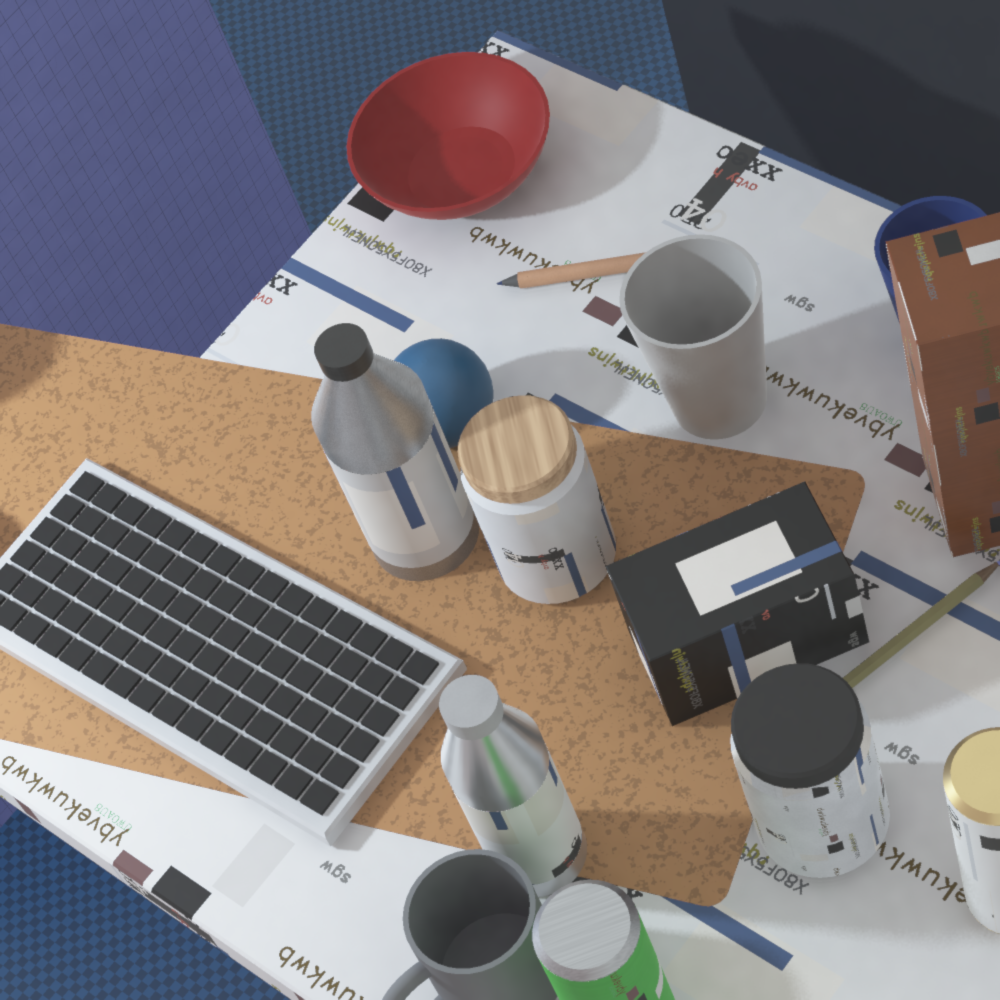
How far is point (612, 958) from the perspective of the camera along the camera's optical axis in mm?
1302

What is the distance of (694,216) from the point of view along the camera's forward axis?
1.720 meters

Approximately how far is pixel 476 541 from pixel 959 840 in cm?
39.1

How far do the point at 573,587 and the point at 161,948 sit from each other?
858mm

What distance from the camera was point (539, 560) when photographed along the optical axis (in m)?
1.536

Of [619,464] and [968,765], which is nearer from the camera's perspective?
[968,765]

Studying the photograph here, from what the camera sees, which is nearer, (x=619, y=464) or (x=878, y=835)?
(x=878, y=835)

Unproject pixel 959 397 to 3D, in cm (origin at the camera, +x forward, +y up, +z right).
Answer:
(141.8, 5.3, 23.8)

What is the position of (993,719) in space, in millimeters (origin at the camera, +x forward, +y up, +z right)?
(1478, -118, 266)

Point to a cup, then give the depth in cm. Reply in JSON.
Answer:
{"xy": [697, 309], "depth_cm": 161.4}

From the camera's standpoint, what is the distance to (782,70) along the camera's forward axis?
1983mm

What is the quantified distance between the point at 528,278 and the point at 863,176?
1.358ft

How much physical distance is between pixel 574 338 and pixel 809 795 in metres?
0.417

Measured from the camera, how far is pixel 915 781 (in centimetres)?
146.8

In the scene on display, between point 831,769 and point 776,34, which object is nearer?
point 831,769

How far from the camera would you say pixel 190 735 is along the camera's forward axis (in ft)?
5.138

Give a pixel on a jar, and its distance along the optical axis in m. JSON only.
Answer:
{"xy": [536, 499], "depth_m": 1.496}

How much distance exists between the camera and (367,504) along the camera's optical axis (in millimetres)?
1549

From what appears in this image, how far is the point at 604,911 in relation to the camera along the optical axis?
1316mm
